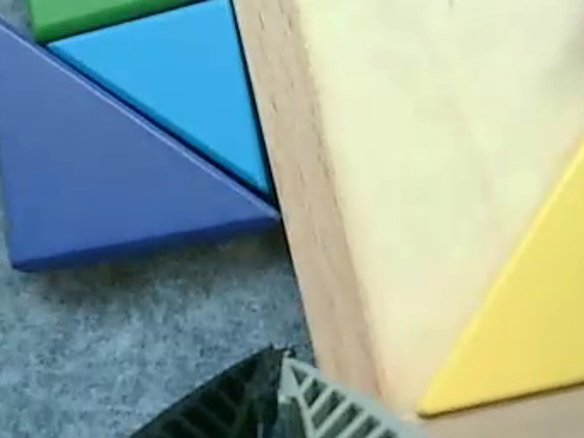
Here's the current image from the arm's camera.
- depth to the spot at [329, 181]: 12.7 cm.
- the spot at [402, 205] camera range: 12.9 cm.
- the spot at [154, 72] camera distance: 13.2 cm.
